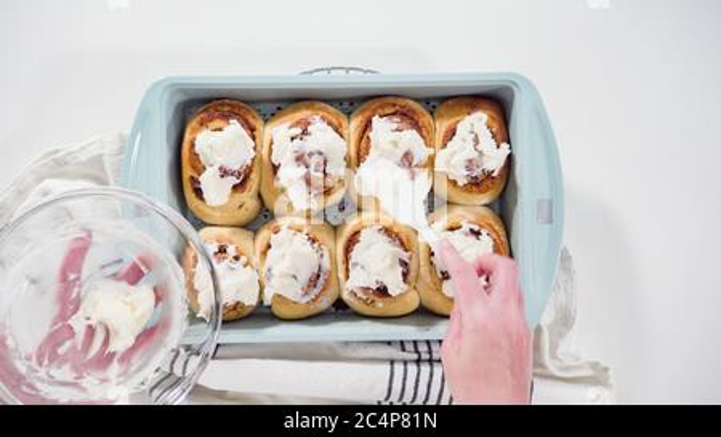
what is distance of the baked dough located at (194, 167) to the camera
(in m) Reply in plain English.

The range from the camera to the baked dough located at (194, 167) is 0.998 m.

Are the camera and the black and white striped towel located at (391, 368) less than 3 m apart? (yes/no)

yes

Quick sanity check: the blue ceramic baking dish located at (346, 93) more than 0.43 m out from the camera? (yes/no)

yes

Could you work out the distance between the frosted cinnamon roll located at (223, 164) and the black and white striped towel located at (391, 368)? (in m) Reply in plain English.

From the frosted cinnamon roll located at (223, 164) to the black and white striped towel located at (391, 368) it is 0.244 m.

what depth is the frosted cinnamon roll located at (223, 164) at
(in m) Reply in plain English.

Looking through the camera, the frosted cinnamon roll located at (223, 164) is about 0.990 m away.

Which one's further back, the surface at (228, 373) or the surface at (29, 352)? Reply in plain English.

Comparing the surface at (228, 373) with the surface at (29, 352), the object at greater depth is the surface at (228, 373).

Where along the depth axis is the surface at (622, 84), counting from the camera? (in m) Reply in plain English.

The scene depth at the surface at (622, 84) is 1.117 m.

